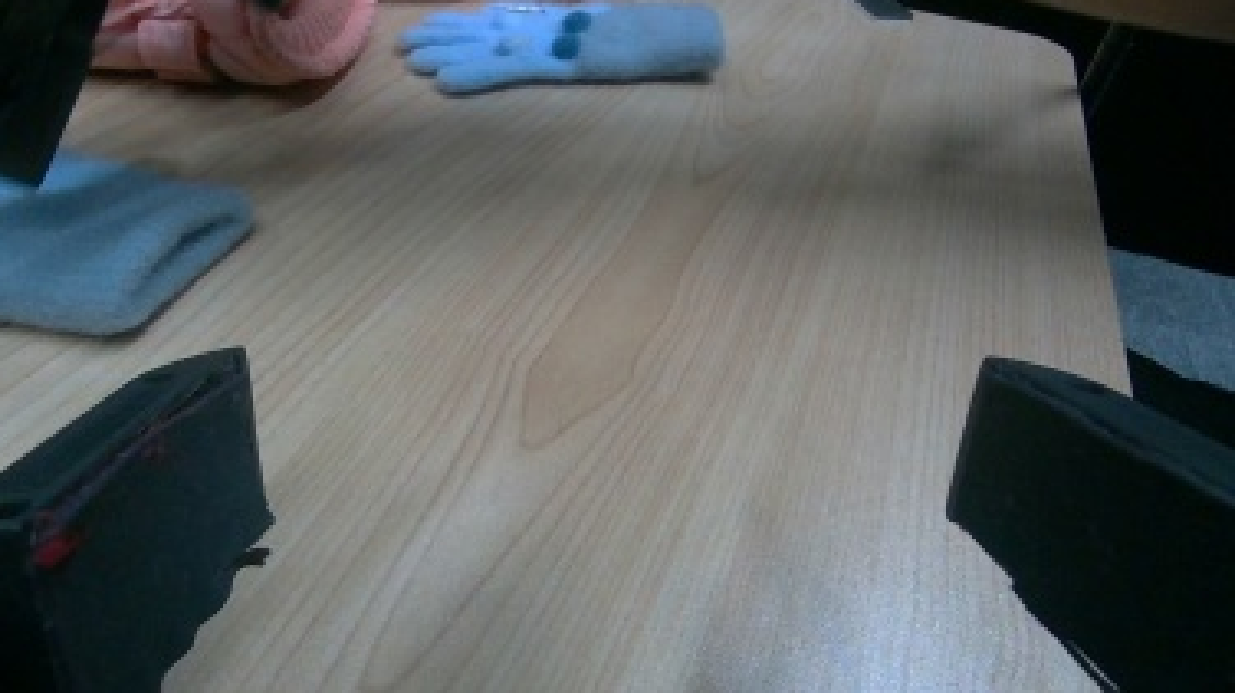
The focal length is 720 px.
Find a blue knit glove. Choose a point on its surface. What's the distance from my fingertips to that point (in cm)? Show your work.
Where the fingertips would meet: at (599, 402), depth ≈ 11.4 cm
Blue knit glove: at (517, 44), depth ≈ 29.1 cm
Forward = object depth − fingertip depth = 29.1 − 11.4 = 17.7 cm
Right of the fingertips ≈ -1.8 cm
Down from the fingertips ≈ -13.5 cm
Distance = √(forward² + right² + down²) = √(17.7² + (-1.8)² + (-13.5)²) = 22.3 cm
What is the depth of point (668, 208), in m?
0.23
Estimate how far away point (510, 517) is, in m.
0.14
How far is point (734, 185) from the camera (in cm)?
24.1
